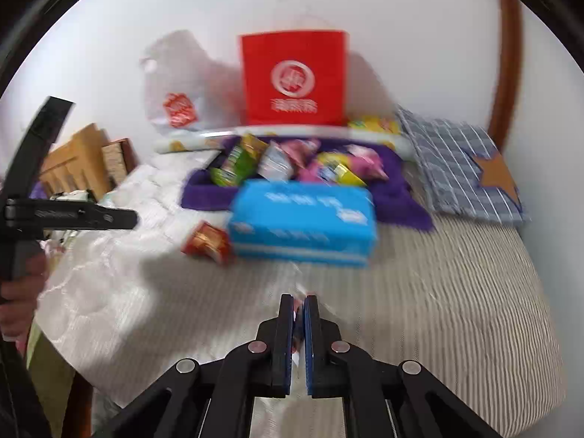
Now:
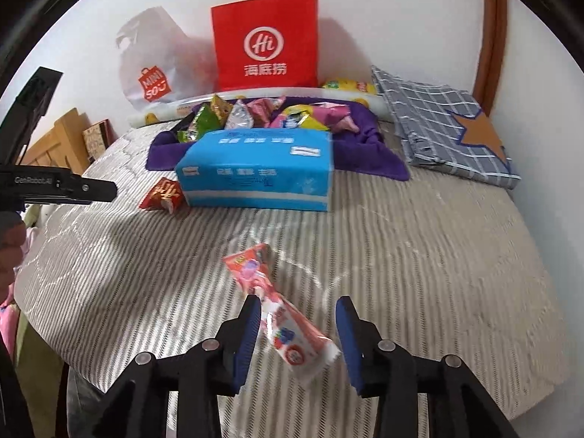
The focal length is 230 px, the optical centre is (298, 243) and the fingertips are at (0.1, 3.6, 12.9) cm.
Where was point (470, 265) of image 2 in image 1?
[483, 311]
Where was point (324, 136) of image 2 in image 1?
[365, 196]
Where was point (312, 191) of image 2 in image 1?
[354, 250]
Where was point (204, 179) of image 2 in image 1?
[254, 235]
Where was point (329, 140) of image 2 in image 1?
[370, 202]
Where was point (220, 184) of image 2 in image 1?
[268, 240]
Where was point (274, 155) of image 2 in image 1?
[322, 218]
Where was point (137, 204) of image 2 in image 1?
[177, 248]
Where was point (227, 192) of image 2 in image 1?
[275, 247]
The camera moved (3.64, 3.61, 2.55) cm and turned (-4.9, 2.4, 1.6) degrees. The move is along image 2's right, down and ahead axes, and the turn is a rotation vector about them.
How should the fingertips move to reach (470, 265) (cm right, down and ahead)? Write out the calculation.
Match in image 1: (483, 311)
Lens distortion: too large to triangulate
Depth ≈ 19.3 cm
Right of the camera ≈ 18.3 cm
Down from the camera ≈ 2.3 cm
Offset = (right, down, depth) - fingertips = (18.3, 2.3, 19.3) - (0.1, 3.6, 12.9) = (18.2, -1.3, 6.4) cm
Would closing now pinch that exact spot? no
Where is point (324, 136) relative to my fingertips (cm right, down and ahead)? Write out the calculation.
Match in image 1: (365, 196)
Lens distortion: too large to triangulate
Depth ≈ 22.7 cm
Right of the camera ≈ 2.8 cm
Down from the camera ≈ -11.5 cm
Offset = (right, down, depth) - fingertips = (2.8, -11.5, 22.7) - (0.1, 3.6, 12.9) = (2.7, -15.1, 9.8) cm
Would closing now pinch that exact spot? no
